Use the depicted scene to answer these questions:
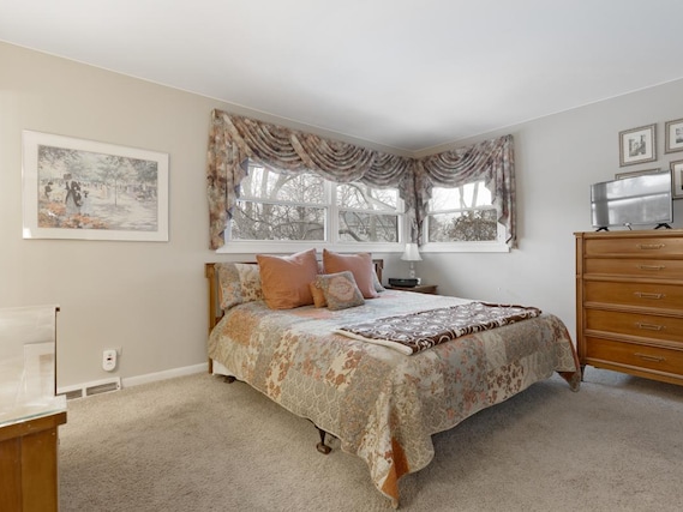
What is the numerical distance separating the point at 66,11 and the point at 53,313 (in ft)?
5.45

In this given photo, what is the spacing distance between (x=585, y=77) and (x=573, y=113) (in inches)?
25.3

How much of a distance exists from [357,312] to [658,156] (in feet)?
8.95

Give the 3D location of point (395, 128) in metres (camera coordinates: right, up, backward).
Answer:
(0.58, 1.36, -3.95)

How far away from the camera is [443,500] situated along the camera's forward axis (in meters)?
1.48

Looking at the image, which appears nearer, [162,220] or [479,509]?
[479,509]

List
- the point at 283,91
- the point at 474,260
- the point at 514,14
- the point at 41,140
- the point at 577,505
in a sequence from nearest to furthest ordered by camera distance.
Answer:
the point at 577,505 < the point at 514,14 < the point at 41,140 < the point at 283,91 < the point at 474,260

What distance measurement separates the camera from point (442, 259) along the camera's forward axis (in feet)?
14.7

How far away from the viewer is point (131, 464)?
71.3 inches

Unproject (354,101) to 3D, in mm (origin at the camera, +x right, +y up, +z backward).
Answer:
(120, 1353, -3240)

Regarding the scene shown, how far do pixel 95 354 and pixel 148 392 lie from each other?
0.46 m

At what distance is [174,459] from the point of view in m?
1.84

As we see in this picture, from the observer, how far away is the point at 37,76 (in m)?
2.54

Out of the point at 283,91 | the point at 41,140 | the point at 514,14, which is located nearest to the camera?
the point at 514,14

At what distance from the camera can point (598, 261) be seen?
8.90ft

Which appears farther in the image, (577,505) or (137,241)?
(137,241)

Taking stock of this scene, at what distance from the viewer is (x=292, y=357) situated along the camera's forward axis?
80.1 inches

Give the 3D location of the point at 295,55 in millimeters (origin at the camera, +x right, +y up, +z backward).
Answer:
(-303, 1351, -2518)

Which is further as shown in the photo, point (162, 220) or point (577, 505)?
point (162, 220)

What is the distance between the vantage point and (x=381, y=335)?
1.85m

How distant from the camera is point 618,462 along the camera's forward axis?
1693mm

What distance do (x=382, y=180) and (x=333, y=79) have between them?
5.48 feet

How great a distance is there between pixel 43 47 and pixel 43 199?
99 centimetres
